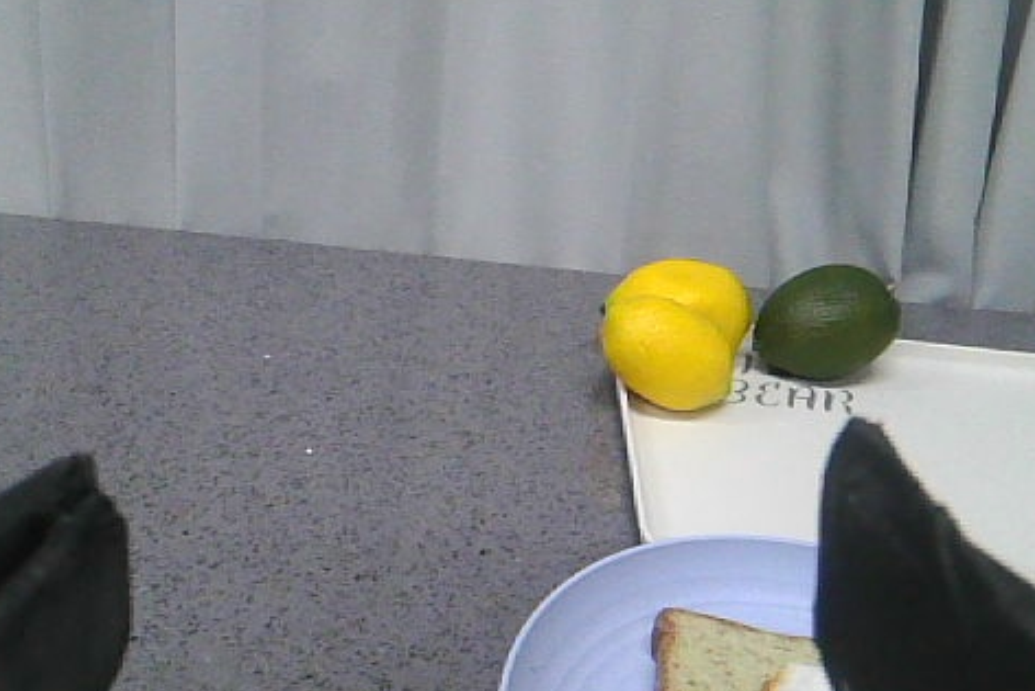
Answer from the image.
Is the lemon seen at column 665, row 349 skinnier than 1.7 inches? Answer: no
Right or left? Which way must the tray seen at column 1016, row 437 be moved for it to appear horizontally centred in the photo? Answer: left
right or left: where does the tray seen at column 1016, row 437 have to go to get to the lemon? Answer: left
